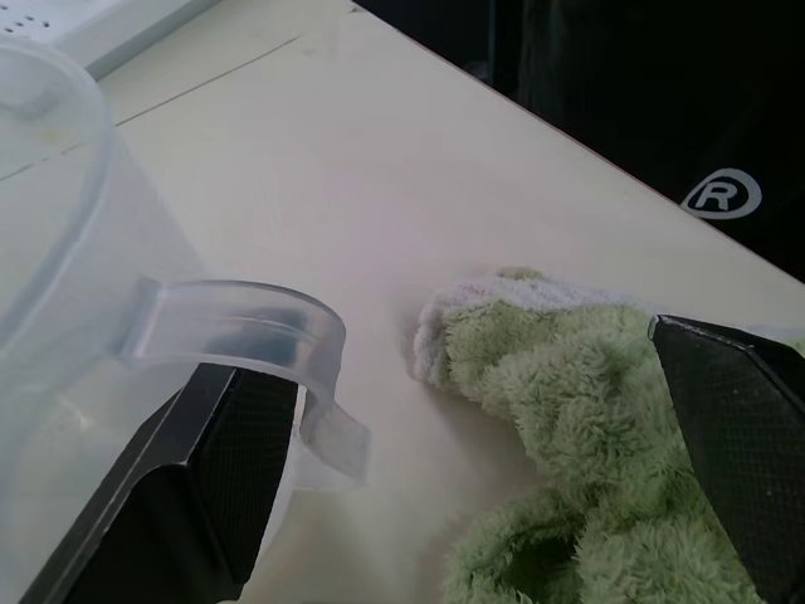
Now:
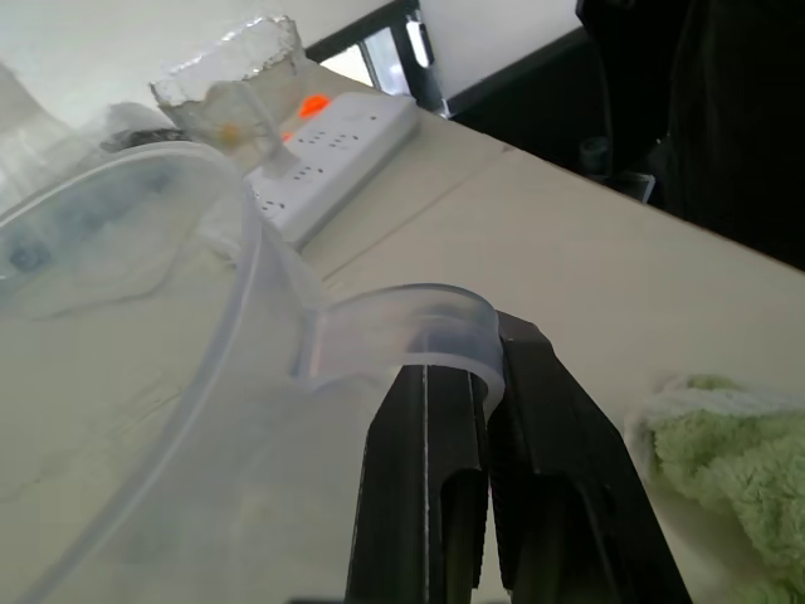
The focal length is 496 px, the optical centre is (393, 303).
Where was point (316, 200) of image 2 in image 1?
[100, 26]
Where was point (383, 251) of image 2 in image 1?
[183, 104]
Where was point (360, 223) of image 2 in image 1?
[161, 68]
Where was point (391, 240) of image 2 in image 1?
[197, 94]
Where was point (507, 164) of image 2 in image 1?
[353, 27]
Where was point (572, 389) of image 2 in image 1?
on the gripper
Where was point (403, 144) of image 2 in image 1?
out of view
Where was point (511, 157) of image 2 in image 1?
[359, 20]
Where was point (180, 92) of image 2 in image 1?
out of view
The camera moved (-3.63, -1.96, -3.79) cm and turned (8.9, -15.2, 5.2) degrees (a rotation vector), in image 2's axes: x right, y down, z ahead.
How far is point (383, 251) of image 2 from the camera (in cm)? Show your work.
Match in image 1: (183, 104)
Lens distortion: small
Corrected for the turn = (183, 104) rotated by (-8.9, 15.2, -5.2) degrees = (320, 212)
Parallax in x = 320 - 383 = -63 px
Pixels from centre = 320 - 393 = -73 px
Depth = (focal length × move right - pixels from centre × move ahead) / parallax = (496 × (-3.63) - (-73) × (-3.79)) / (-63) = (-1800.48 - 276.67) / (-63) = -2077.15 / (-63) = 33.0 cm
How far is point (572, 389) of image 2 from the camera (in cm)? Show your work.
Match in image 1: it moves with the camera, so can't triangulate
Depth ≈ 7.0 cm
